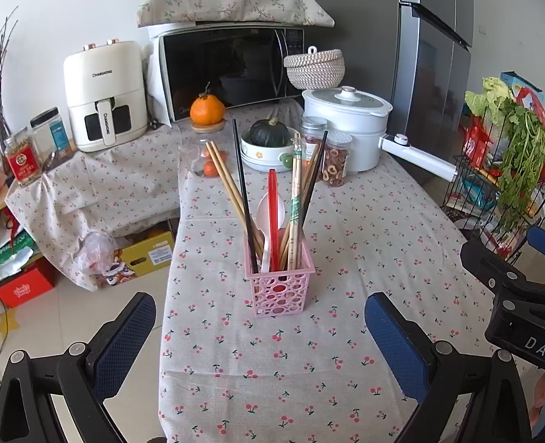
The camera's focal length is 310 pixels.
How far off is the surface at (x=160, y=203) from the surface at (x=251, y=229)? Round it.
approx. 52 cm
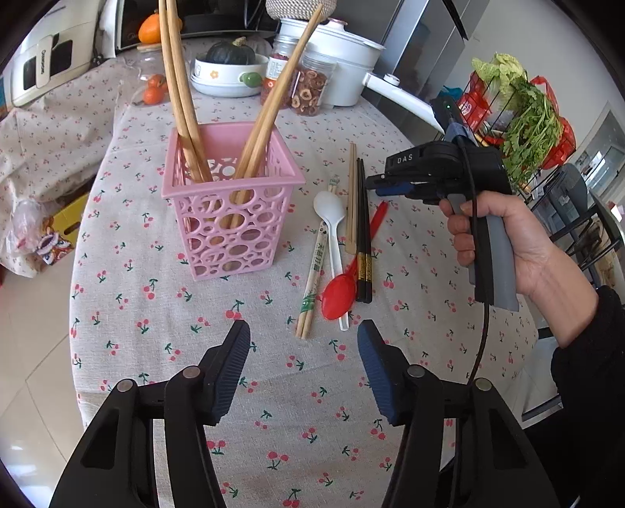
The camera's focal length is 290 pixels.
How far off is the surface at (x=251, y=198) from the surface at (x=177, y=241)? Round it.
approx. 11 cm
